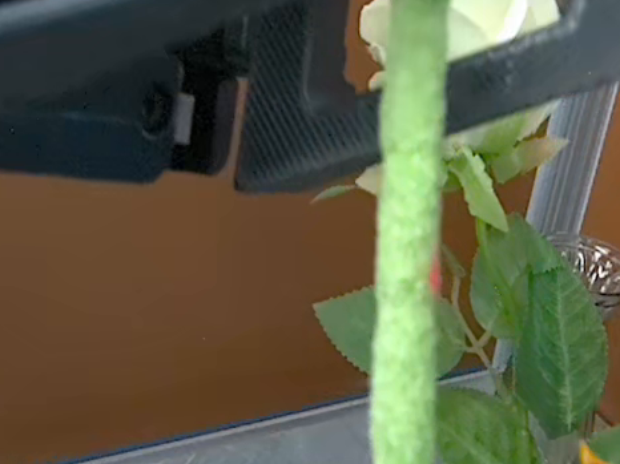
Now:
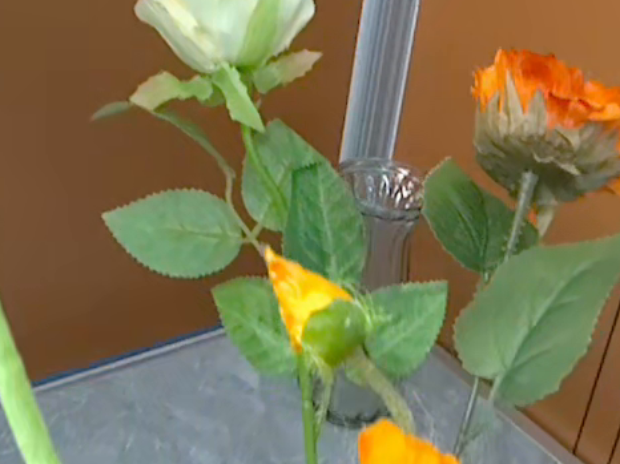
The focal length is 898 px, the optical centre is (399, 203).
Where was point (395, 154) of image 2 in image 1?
[585, 226]
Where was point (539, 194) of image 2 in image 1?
out of view
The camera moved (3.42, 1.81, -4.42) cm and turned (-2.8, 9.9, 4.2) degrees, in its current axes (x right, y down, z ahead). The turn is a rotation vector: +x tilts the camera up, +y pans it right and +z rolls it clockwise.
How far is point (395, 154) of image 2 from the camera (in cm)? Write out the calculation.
Match in image 1: (585, 226)
Lens distortion: small
Corrected for the turn = (585, 226) rotated by (2.8, -9.9, -4.2) degrees = (427, 174)
Parallax in x = 427 - 395 = 32 px
Pixels from centre = 427 - 399 = 28 px
Depth = (focal length × move right - pixels from centre × move ahead) / parallax = (898 × 3.42 - 28 × (-4.42)) / 32 = (3071.16 - (-123.76)) / 32 = 3194.92 / 32 = 99.8 cm
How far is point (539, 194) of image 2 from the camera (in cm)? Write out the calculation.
Match in image 1: out of view, so can't triangulate
Estimated depth ≈ 42.1 cm
